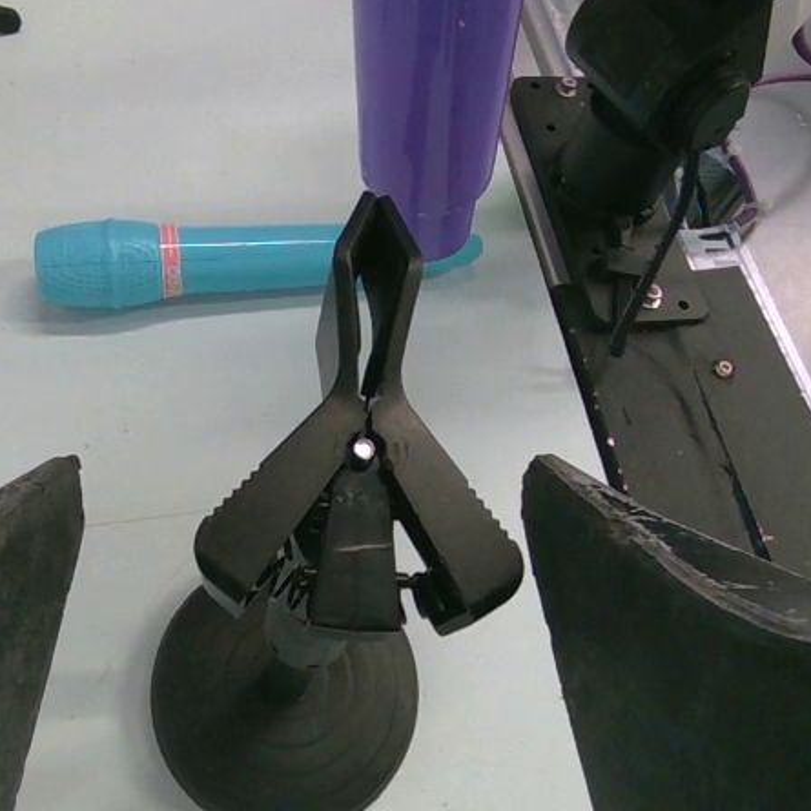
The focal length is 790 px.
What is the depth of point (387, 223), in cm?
14.1
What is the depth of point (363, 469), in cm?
12.9
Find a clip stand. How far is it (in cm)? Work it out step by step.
Location: (307, 551)
Endpoints: (246, 480), (500, 604)
Span in the image = sqrt((500 - 246)**2 + (604 - 480)**2) = 283 px
True span ~ 4.4 cm
Distance from the camera = focal length * true span / span in the image = 790 * 4.4 / 283 = 12.3 cm
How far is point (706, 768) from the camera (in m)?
0.081
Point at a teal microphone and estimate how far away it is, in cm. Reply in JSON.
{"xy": [113, 263], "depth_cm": 38.3}
